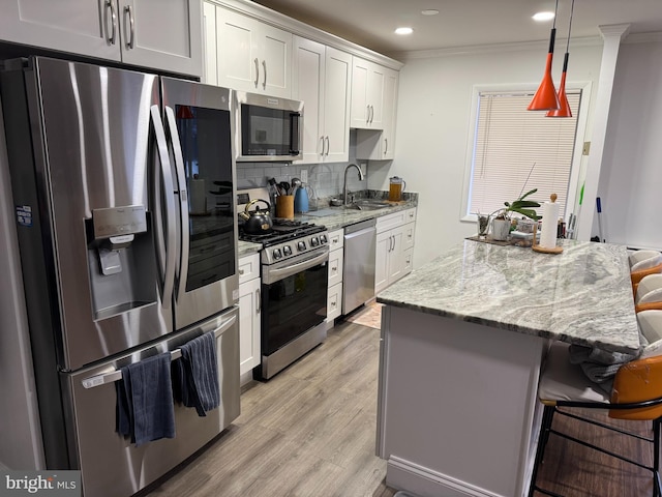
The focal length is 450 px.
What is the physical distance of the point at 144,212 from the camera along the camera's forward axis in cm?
175

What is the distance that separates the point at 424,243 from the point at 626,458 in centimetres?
325

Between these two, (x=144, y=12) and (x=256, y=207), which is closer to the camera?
(x=144, y=12)

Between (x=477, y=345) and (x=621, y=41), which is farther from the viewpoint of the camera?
(x=621, y=41)

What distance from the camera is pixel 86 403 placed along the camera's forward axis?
66.1 inches

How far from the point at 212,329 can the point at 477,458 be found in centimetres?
132

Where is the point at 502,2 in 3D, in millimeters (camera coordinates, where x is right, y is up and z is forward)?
(1196, 1717, 3143)

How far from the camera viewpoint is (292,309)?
3127mm

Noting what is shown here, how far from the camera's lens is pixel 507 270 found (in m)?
2.40

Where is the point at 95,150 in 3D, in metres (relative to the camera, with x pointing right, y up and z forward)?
(-0.83, 0.34, 1.58)

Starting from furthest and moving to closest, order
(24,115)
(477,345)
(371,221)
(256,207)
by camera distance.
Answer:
1. (371,221)
2. (256,207)
3. (477,345)
4. (24,115)

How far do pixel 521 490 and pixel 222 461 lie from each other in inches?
54.6

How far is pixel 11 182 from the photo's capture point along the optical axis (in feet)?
5.08

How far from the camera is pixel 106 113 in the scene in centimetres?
160

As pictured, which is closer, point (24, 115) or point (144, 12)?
point (24, 115)

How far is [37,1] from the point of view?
1459 mm

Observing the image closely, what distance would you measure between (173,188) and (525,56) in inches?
156

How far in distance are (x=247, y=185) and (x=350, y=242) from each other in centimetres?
97

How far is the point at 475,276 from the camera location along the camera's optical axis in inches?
89.3

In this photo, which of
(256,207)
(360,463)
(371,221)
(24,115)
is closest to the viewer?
(24,115)

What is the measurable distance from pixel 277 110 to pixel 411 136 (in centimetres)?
238

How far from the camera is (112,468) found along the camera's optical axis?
181 centimetres

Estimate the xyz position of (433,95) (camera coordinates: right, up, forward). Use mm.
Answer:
(1119, 1659, 4891)
